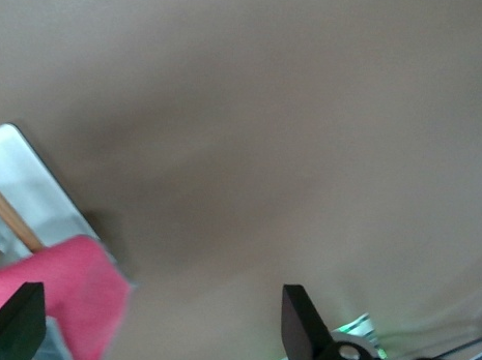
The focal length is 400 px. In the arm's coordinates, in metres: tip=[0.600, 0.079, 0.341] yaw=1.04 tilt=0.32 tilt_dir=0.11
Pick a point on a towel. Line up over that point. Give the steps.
Towel: at (87, 293)
Where the gripper would land: (126, 97)
Offset right in the image ≈ -0.062 m
Offset up in the image ≈ -0.188 m
Image right, in the arm's axes = (cos(yaw), sin(yaw)) = (cos(1.04), sin(1.04)) = (0.506, 0.862)
Image up, in the arm's axes = (-sin(yaw), cos(yaw)) = (-0.862, 0.506)
Move = offset right × image right + offset up × image up = -0.062 × (0.506, 0.862) + (-0.188) × (-0.862, 0.506) = (0.131, -0.149) m
Target = tip + move = (0.600, 0.079) + (0.131, -0.149) = (0.731, -0.070) m
Distance to move = √(0.131² + (-0.149)²) = 0.198 m
Lined up already (within 0.02 m)? 0.198 ≥ 0.02, so no
